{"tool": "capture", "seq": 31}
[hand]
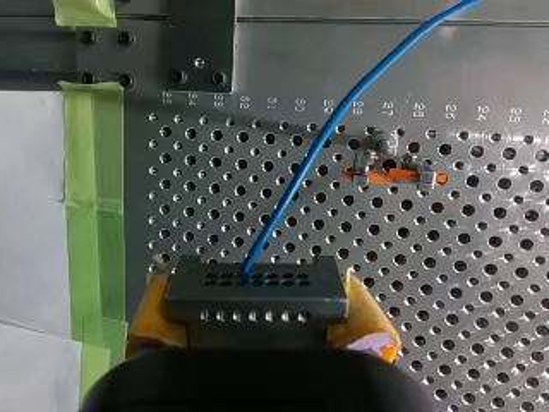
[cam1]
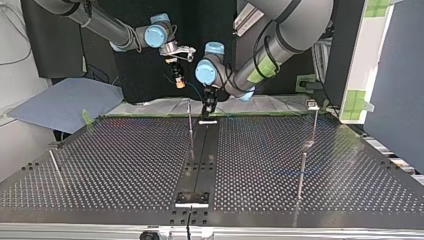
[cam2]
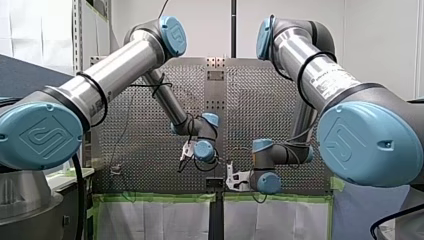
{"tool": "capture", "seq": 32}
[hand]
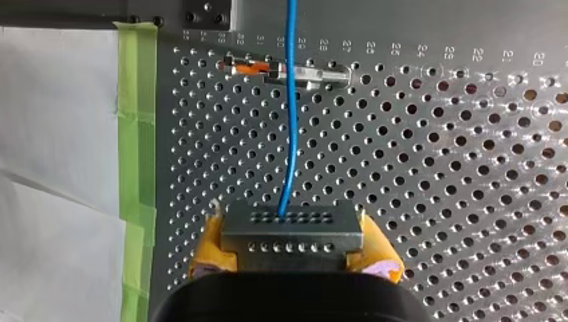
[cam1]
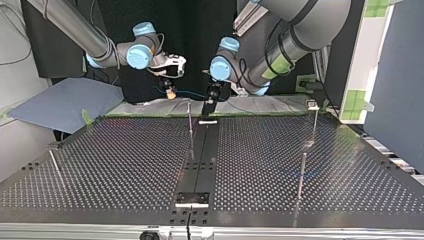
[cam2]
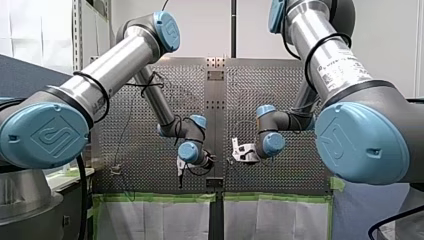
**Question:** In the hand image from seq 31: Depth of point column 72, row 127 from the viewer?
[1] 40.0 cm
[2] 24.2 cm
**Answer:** [1]

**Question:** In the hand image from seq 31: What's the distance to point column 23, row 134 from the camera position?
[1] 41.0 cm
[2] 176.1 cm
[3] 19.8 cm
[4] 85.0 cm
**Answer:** [1]

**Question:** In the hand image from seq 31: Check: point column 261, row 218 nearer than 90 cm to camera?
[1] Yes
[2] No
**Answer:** [1]

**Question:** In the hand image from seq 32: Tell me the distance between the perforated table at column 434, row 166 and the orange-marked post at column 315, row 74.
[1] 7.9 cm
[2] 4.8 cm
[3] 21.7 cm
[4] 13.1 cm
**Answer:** [4]

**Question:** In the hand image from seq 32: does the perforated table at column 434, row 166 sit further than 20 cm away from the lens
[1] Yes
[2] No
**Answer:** [1]

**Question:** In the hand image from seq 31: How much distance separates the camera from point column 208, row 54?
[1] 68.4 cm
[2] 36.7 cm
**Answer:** [2]

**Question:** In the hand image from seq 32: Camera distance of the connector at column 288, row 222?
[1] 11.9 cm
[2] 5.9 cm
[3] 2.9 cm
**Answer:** [1]

